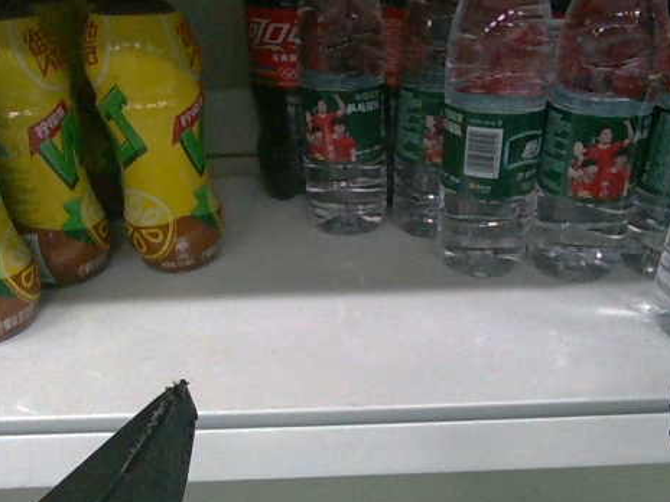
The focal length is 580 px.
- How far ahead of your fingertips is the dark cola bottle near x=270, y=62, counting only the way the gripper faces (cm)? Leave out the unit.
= 40
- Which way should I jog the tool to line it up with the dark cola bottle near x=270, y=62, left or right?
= left
